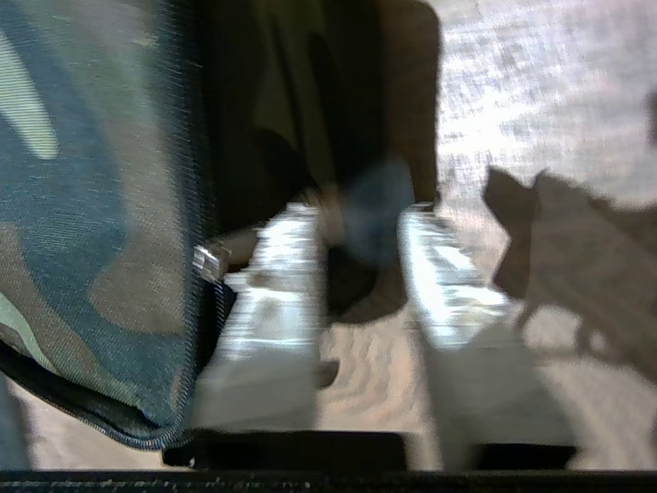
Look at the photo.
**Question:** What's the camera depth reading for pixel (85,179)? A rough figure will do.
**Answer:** 15 centimetres.

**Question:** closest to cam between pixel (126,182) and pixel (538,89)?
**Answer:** Pixel (126,182).

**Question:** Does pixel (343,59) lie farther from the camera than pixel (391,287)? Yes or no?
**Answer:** No.

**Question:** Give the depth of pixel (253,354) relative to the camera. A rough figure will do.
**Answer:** 9 centimetres.

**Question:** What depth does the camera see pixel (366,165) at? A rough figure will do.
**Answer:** 23 centimetres.

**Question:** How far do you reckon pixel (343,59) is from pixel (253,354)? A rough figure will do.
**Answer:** 16 centimetres.

